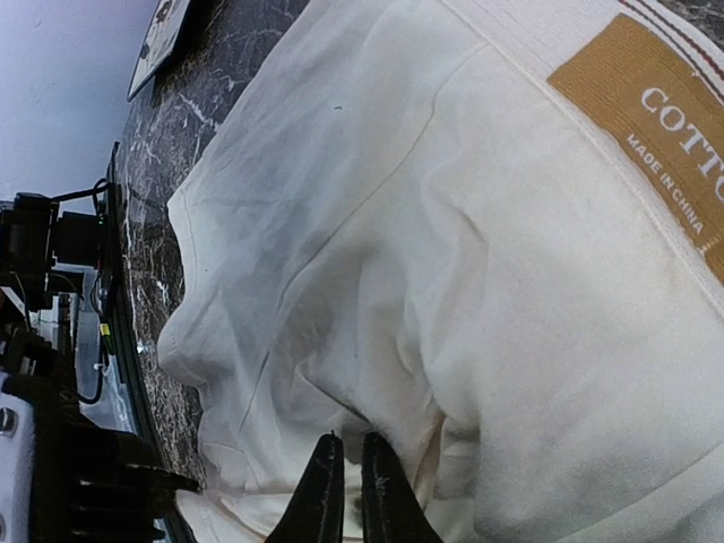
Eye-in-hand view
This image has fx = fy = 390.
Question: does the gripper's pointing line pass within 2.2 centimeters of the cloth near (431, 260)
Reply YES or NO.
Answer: NO

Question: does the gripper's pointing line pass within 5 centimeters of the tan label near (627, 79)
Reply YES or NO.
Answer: NO

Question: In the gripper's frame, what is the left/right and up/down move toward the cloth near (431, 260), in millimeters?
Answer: It's 18 millimeters right and 52 millimeters up.

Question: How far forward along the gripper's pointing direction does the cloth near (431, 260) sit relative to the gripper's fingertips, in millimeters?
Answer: 17 millimeters in the pointing direction.

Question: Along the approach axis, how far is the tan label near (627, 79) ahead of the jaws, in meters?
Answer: The tan label near (627, 79) is 0.006 meters ahead.

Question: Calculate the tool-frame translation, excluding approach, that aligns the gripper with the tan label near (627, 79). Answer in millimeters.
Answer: Shift 55 millimeters right and 97 millimeters up.

